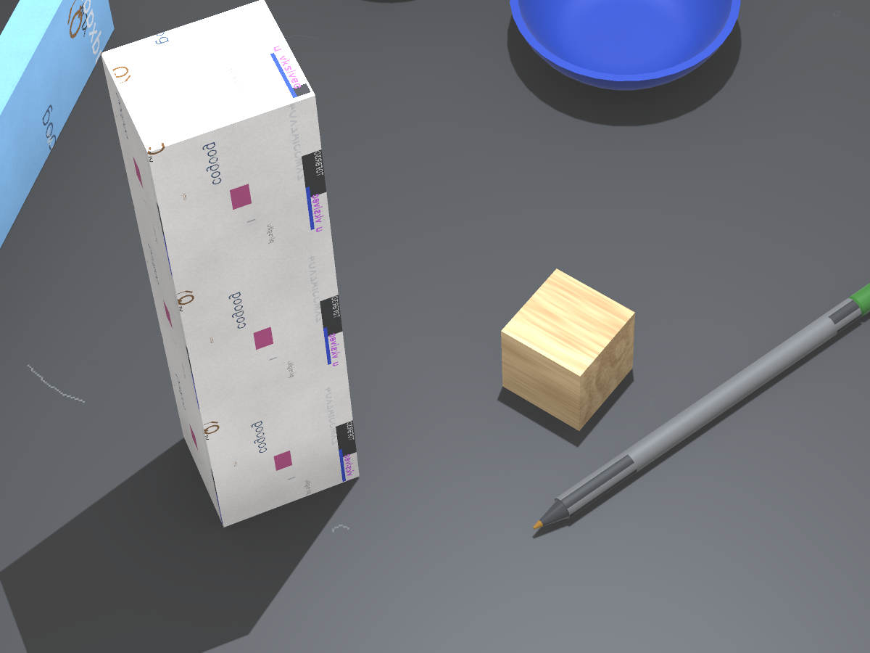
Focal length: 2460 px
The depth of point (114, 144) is 34.2 in.
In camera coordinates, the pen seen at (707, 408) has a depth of 30.9 in.
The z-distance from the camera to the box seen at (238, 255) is 26.5 in.
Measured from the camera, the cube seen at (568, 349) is 30.4 in away.
